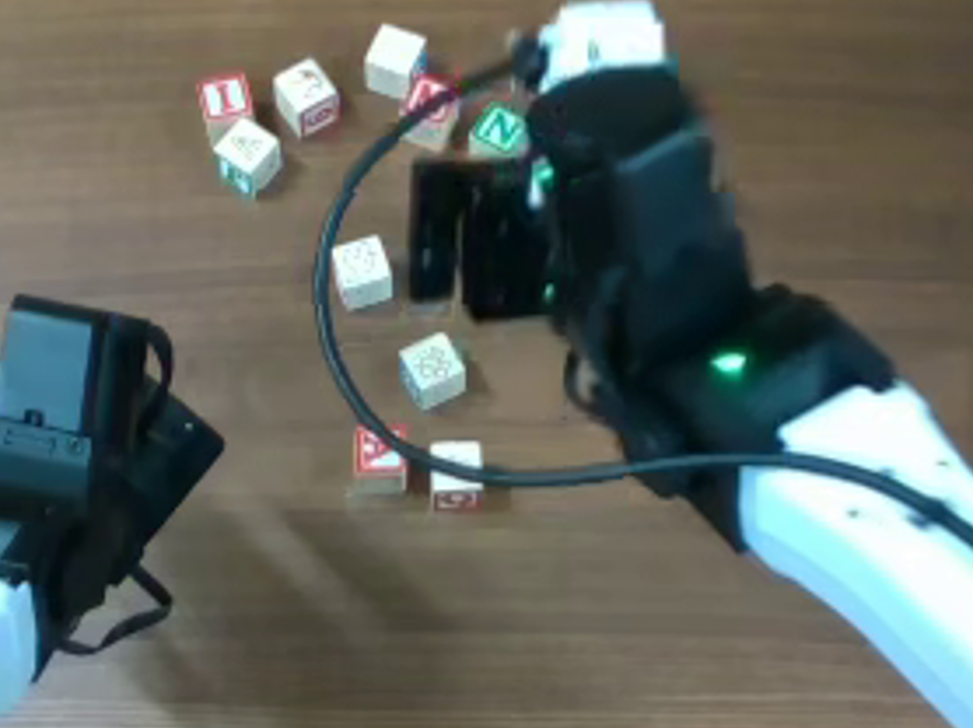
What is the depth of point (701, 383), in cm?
55.3
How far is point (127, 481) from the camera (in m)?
0.764
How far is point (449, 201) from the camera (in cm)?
69.5
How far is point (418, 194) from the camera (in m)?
0.689
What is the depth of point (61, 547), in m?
0.600
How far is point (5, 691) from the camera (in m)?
0.576
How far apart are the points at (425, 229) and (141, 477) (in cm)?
18.2
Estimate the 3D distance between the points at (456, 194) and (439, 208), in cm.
1.0
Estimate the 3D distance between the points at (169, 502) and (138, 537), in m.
0.023
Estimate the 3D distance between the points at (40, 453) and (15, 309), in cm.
5.7
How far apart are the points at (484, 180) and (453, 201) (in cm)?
2.3
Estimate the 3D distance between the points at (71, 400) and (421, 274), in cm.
17.7
